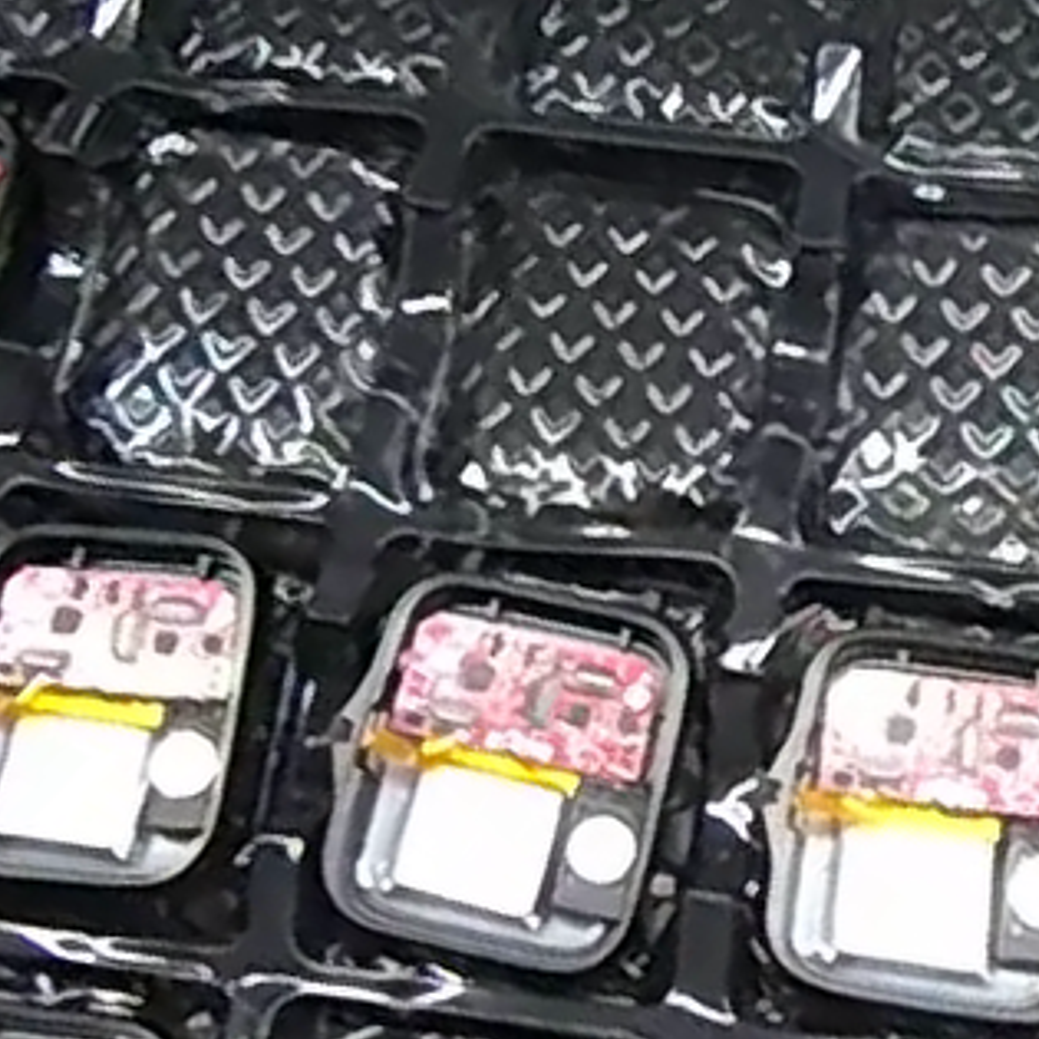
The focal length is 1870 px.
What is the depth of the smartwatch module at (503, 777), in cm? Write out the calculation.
Opposite edges: (539, 594), (459, 956)
Actual size ≈ 4.3 cm
Apparent size = √((539 − 459)² + (956 − 594)²) = 371 px
Depth = focal length × actual size ÷ apparent size = 1870 × 4.3 ÷ 371 = 21.7 cm
